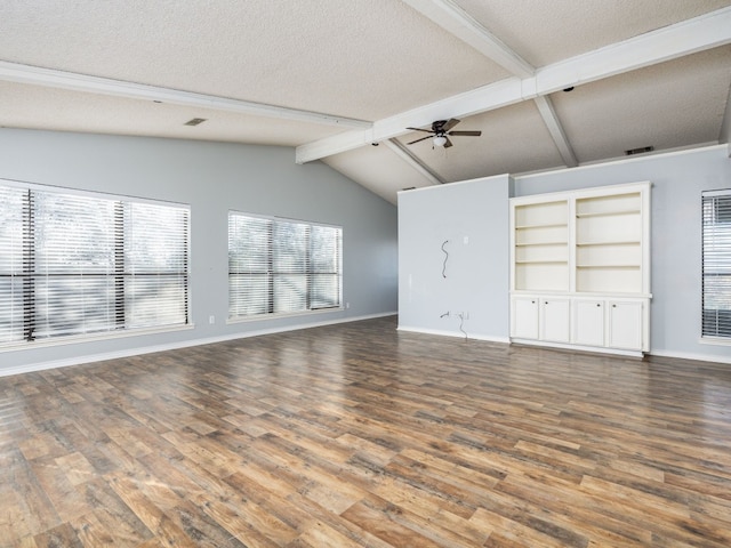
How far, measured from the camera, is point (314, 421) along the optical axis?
9.48 feet

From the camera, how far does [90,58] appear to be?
310 centimetres

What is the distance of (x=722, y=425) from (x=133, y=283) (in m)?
6.41

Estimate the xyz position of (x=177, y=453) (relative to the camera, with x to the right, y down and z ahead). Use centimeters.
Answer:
(-116, 111, 239)

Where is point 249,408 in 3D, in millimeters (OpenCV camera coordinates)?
(-956, 1106, 3188)

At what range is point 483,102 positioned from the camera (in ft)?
16.4

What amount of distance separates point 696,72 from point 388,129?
374cm

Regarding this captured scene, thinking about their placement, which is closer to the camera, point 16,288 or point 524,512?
point 524,512

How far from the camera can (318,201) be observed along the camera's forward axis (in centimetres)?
799

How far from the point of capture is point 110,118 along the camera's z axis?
4371mm

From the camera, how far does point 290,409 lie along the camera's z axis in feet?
10.3

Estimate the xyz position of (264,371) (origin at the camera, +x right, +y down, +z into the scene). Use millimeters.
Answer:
(-1129, 1091, 4320)

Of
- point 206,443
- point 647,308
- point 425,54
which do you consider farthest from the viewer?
point 647,308

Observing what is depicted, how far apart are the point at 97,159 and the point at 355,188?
5.14 metres

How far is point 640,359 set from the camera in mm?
4855

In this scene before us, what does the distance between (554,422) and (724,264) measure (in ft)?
12.3

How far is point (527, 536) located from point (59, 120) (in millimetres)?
5539

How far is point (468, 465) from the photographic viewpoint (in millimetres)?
2240

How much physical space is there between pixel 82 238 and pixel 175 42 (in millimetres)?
3053

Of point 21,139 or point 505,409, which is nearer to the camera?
point 505,409

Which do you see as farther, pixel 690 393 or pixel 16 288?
pixel 16 288

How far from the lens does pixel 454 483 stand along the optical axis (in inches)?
80.7

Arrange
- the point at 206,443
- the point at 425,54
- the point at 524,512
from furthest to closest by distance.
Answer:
the point at 425,54, the point at 206,443, the point at 524,512
